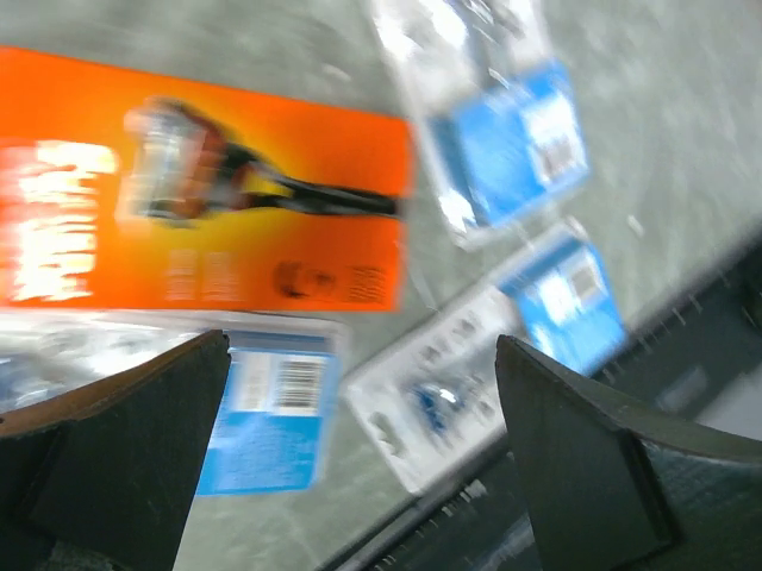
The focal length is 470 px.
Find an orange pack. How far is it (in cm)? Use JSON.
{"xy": [157, 190], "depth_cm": 19.8}
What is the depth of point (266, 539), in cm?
27.9
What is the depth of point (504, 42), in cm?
27.3
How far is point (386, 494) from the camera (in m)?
0.306
